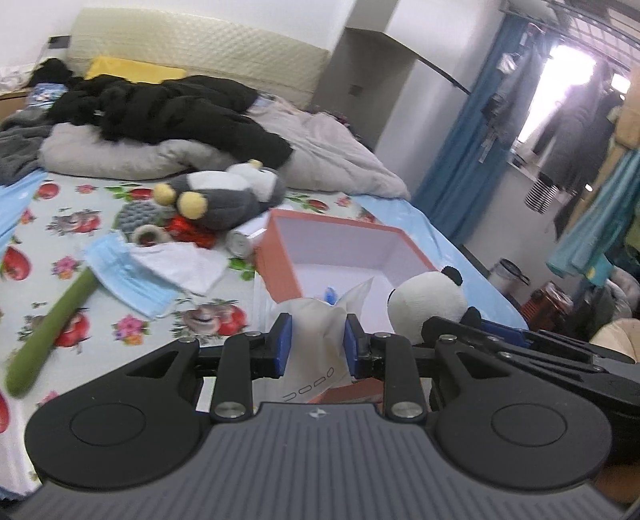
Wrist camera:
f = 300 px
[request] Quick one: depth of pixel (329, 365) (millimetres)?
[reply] 141 millimetres.
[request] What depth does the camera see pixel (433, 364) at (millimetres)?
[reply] 90 millimetres.
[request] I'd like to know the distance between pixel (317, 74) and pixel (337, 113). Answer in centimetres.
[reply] 38.9 centimetres.
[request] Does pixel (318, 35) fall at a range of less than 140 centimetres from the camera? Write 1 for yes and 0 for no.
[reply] 0
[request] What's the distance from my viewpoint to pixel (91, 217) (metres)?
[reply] 0.480 metres.
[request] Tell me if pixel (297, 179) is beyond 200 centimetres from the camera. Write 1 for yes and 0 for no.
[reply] 0
